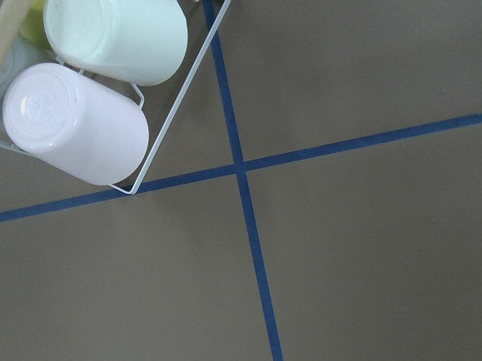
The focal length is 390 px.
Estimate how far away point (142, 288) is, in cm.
39.1
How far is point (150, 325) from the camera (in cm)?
38.9
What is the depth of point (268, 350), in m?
0.378
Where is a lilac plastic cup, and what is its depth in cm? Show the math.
Pixel: (76, 125)
Opposite edges: (7, 90), (142, 157)
Size in pixels = √((142 - 7)² + (157 - 90)²) = 151 px
Physical size ≈ 10.0 cm
Depth = focal length × physical size / size in pixels = 390 × 10.0 / 151 = 25.8 cm
